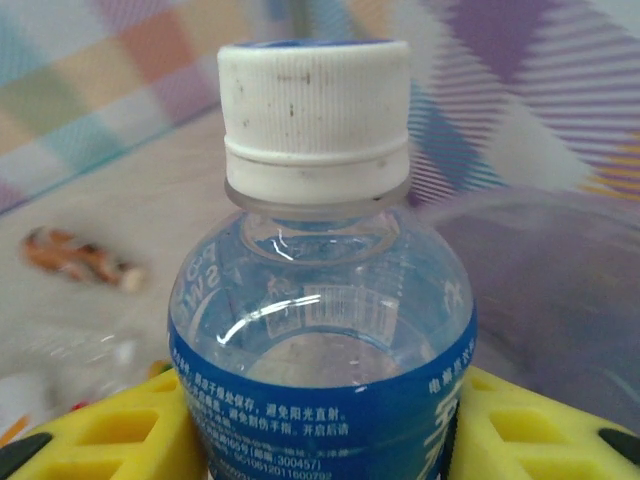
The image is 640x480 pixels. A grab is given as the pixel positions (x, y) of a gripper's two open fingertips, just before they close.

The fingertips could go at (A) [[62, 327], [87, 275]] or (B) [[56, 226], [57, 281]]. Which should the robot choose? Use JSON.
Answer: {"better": "B", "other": "finger_hits_object"}

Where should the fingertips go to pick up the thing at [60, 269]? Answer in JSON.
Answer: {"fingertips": [[76, 288], [102, 241]]}

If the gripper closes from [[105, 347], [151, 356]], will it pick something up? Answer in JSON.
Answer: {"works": true}

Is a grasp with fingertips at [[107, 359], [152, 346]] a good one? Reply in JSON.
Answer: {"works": true}

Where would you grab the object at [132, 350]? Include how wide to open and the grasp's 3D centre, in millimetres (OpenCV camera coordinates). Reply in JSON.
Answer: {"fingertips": [[121, 370], [135, 330]], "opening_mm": 51, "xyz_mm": [-243, 142, 508]}

